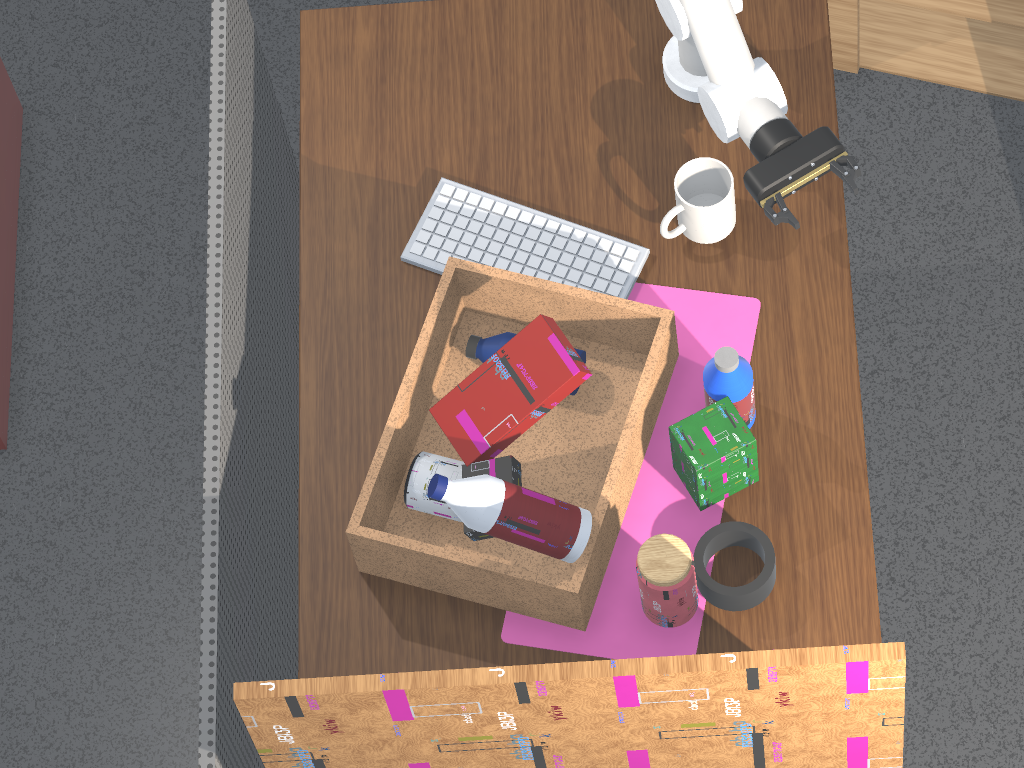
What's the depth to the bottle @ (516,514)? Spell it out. Three hundred ninety-three centimetres.
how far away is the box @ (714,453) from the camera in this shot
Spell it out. Four hundred two centimetres.
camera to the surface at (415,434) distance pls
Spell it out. Four hundred eighteen centimetres.
